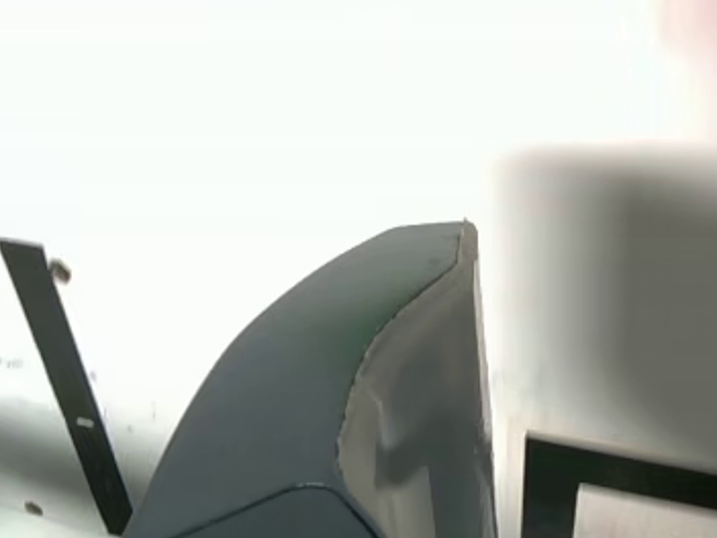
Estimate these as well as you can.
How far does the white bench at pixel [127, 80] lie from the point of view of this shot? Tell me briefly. That's 23.9 cm.
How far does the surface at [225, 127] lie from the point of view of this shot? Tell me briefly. Roughly 23.3 cm from the viewpoint.
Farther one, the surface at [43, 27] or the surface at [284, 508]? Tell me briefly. I'd go with the surface at [43, 27].
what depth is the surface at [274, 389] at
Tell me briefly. Approximately 9.0 cm.
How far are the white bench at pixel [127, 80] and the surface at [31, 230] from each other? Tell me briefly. About 7.7 cm, straight-line.
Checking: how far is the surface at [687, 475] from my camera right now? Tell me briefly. Looks like 22.7 cm.
